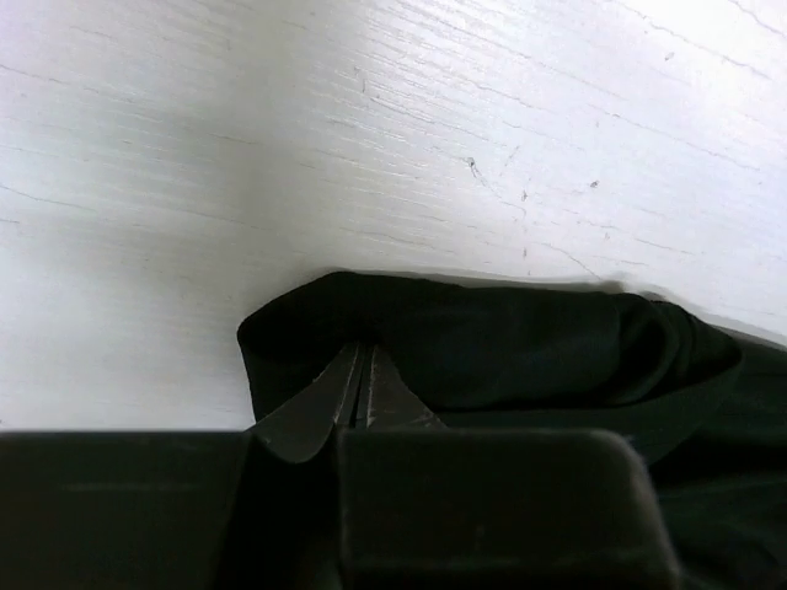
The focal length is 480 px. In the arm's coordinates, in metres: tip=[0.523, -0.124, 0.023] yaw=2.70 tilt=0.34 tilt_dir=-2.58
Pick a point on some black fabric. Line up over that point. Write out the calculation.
Black fabric: at (520, 357)
Where the gripper would land: (363, 339)
Error right in the image: about 0.048 m
Error up in the image: about -0.004 m
Image right, in the arm's axes = (cos(yaw), sin(yaw)) = (cos(2.70), sin(2.70)) = (-0.904, 0.427)
Image up, in the arm's axes = (-sin(yaw), cos(yaw)) = (-0.427, -0.904)
Move = error right * image right + error up * image up = 0.048 * (-0.904, 0.427) + (-0.004) * (-0.427, -0.904) = (-0.042, 0.024) m
Goal = tip + move = (0.523, -0.124) + (-0.042, 0.024) = (0.481, -0.100) m
Length of the move = sqrt((-0.042)^2 + 0.024^2) = 0.048 m
Lined up before moving (within 0.02 m)? 0.048 >= 0.02, so no
